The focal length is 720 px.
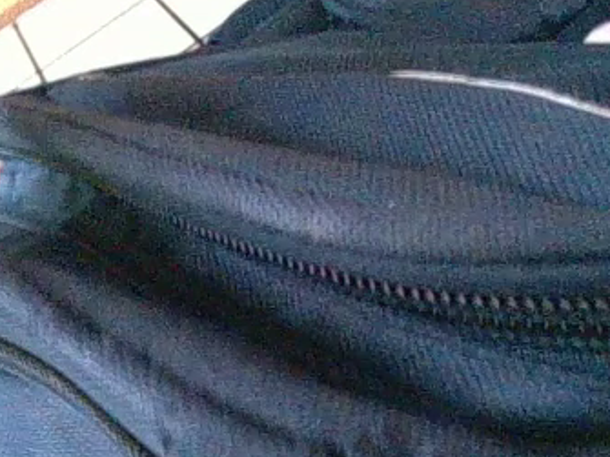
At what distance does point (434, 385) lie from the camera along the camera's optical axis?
0.082m

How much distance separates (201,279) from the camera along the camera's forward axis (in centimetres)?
9.8

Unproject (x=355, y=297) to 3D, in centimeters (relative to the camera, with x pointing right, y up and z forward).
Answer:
(0.6, -0.8, 8.6)

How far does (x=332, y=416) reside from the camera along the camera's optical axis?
0.076 meters

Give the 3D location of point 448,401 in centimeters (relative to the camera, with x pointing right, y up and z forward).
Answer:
(1.7, -2.0, 8.2)

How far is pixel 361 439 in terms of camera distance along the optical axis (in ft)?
0.245

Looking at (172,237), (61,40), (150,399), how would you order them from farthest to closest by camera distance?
1. (61,40)
2. (172,237)
3. (150,399)

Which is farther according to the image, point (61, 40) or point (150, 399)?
point (61, 40)

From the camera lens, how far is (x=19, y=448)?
0.108 metres

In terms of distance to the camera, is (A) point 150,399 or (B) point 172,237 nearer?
(A) point 150,399

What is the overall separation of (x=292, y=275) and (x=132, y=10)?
0.496 meters

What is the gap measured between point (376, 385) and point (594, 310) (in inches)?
1.02

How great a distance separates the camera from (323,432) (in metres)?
0.075

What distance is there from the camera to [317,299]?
0.291 ft

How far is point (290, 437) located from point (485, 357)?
2.4cm

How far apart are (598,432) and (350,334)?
3.0cm

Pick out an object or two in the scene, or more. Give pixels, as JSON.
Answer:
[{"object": "backpack", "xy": [530, 233]}]

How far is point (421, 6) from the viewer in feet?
0.876
